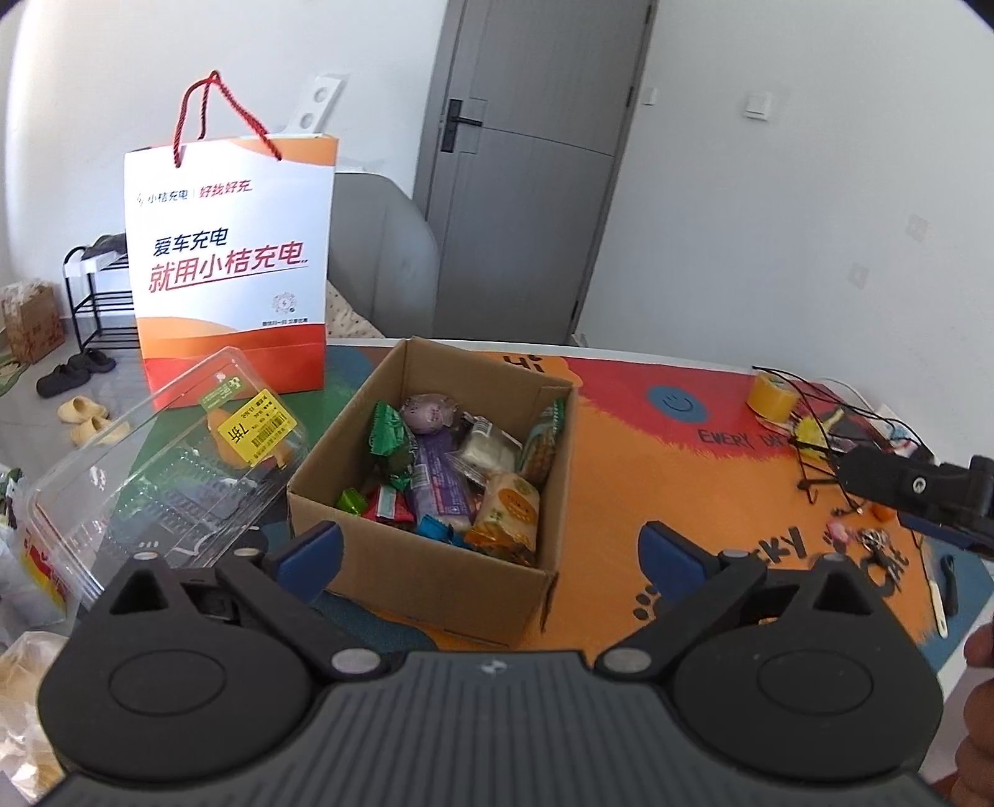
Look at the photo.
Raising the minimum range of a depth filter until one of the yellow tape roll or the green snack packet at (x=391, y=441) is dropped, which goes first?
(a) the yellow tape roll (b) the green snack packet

b

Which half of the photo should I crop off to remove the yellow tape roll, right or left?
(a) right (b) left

a

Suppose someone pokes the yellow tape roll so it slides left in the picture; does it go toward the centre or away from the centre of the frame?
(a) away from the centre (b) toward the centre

b

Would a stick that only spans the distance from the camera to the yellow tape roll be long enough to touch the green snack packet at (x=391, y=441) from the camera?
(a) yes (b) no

a

